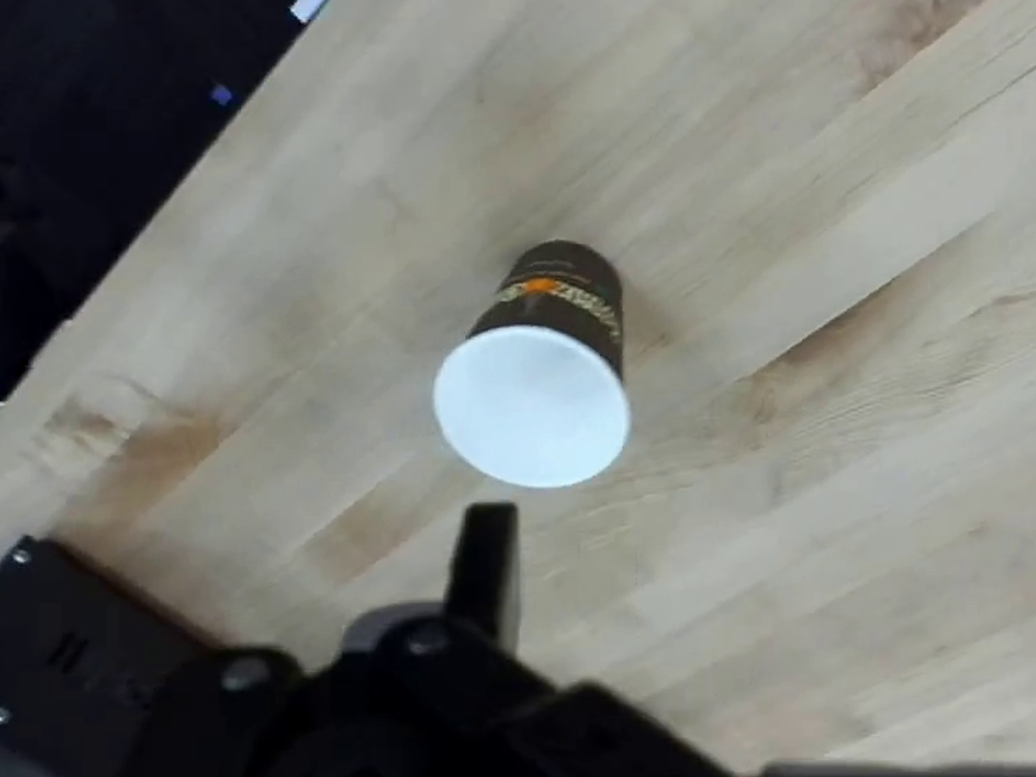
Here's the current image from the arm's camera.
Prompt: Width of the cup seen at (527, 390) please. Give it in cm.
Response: 8 cm

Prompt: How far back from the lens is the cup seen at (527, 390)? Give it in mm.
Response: 451 mm

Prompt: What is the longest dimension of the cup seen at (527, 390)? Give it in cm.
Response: 12 cm

